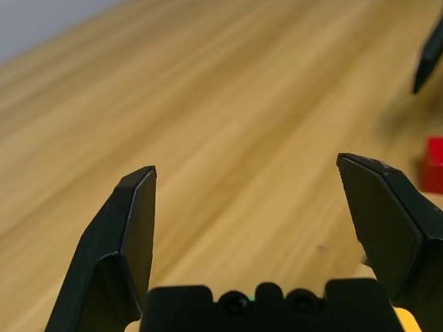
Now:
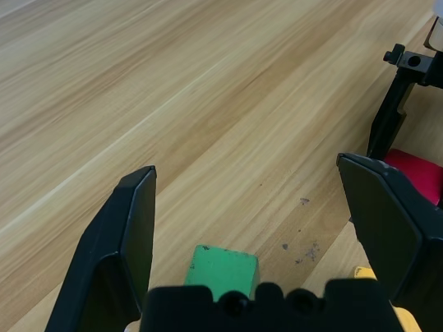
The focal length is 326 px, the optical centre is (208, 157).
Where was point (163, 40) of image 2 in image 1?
[179, 109]
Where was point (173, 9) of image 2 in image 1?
[185, 80]
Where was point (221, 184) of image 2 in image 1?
[244, 237]
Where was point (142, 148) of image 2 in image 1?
[171, 208]
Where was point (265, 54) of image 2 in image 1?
[270, 116]
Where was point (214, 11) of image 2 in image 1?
[220, 79]
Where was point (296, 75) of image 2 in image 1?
[299, 133]
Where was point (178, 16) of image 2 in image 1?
[190, 85]
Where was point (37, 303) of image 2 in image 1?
out of view
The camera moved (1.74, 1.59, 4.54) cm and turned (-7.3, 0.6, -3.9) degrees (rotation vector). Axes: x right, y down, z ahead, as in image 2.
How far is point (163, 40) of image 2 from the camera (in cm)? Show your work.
In image 1: (179, 109)
Lens distortion: small
Without the rotation = (179, 109) rotated by (7.3, -0.6, 3.9) degrees = (180, 63)
Shift in y = 63 − 40 = 23 px
Pixels from centre = 63 − 157 = -94 px
Depth = (focal length × move down − pixels from centre × move ahead) / shift = (326 × 1.59 − (-94) × 4.54) / 23 = (518.34 − (-426.76)) / 23 = 945.1 / 23 = 41.1 cm
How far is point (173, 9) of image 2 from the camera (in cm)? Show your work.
In image 1: (185, 80)
Lens distortion: small
Without the rotation = (185, 80) rotated by (7.3, -0.6, 3.9) degrees = (188, 33)
Shift in y = 33 − 9 = 24 px
Pixels from centre = 33 − 157 = -124 px
Depth = (focal length × move down − pixels from centre × move ahead) / shift = (326 × 1.59 − (-124) × 4.54) / 24 = (518.34 − (-562.96)) / 24 = 1081.3 / 24 = 45.1 cm
